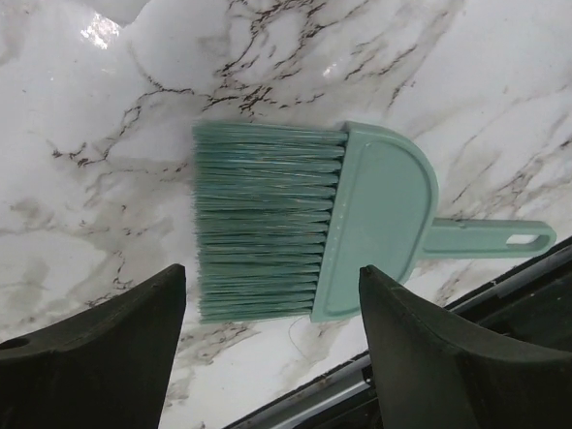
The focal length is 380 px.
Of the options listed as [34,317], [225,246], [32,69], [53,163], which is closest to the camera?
[32,69]

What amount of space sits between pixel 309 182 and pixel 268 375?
16.3 centimetres

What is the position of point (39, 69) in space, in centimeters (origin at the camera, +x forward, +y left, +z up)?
(13.9, 9.0, 5.3)

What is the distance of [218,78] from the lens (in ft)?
0.485

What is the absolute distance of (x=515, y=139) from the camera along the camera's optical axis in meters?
0.177

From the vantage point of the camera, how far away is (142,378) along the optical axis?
104 millimetres

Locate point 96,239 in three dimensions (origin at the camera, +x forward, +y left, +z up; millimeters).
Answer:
(185, 93, -12)

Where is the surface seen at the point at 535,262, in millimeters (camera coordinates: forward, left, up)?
(233, -156, -30)

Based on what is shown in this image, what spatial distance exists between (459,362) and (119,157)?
0.149 m

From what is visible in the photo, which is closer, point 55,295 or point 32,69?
point 32,69

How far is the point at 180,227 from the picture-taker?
187 mm

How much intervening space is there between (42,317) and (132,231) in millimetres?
85

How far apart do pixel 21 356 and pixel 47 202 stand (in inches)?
5.12

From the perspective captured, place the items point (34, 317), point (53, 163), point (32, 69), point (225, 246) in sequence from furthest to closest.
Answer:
1. point (34, 317)
2. point (225, 246)
3. point (53, 163)
4. point (32, 69)

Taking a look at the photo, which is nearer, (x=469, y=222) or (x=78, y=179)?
(x=78, y=179)

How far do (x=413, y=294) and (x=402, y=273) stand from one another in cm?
11.1

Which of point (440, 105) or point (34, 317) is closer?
point (440, 105)

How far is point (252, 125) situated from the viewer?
6.26 inches

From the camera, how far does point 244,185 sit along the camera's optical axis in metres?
0.170

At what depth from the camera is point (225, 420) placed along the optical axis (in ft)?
0.989

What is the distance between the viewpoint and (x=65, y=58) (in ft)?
0.454

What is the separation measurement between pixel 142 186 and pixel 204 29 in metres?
0.073

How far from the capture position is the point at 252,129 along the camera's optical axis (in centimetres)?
15.9
